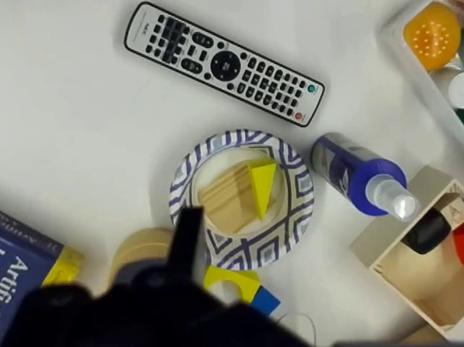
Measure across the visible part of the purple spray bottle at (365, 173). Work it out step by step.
Actual span ≈ 4.9 cm
Endpoints: (351, 203), (376, 154)
Span in the image = √((376 − 351)² + (203 − 154)²) = 55 px
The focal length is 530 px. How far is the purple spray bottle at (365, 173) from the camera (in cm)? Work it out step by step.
Depth = focal length × actual span / span in the image = 530 × 4.9 / 55 = 47.2 cm
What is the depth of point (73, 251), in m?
0.554
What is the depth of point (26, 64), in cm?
52.3
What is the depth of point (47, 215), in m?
0.556
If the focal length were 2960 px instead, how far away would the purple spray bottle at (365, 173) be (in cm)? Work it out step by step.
Depth = focal length × actual span / span in the image = 2960 × 4.9 / 55 = 263.7 cm
